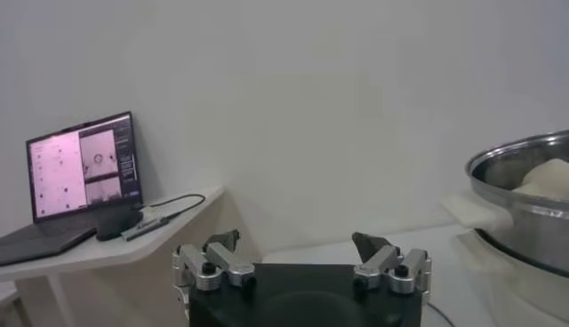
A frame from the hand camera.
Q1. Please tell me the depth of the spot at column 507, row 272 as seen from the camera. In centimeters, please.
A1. approximately 32 centimeters

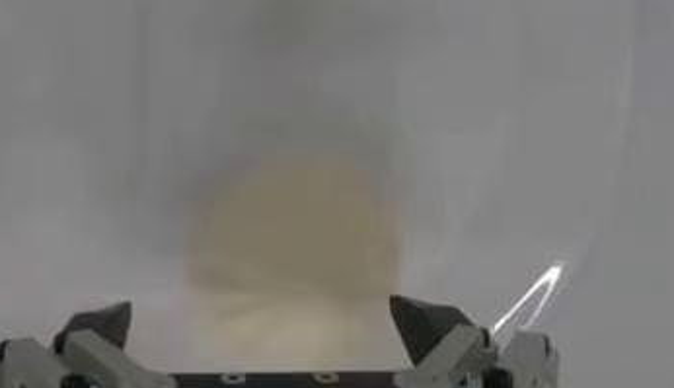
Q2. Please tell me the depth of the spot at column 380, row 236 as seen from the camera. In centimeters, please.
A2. approximately 27 centimeters

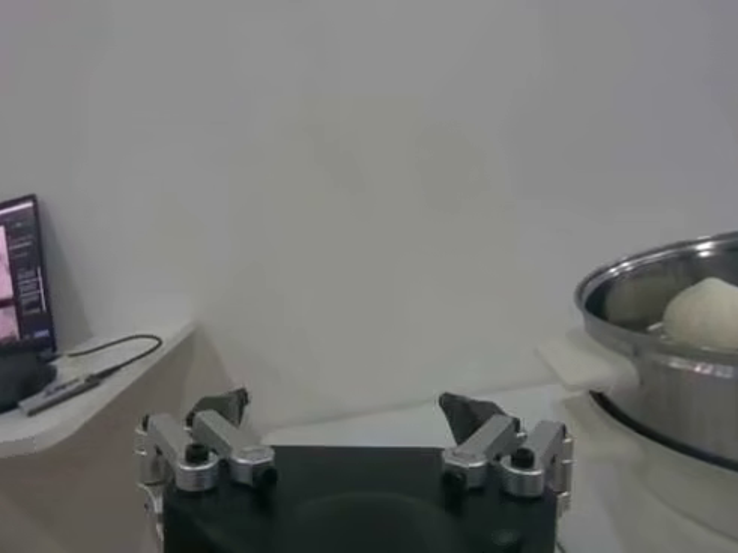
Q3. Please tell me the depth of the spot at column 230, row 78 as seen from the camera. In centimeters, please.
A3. approximately 70 centimeters

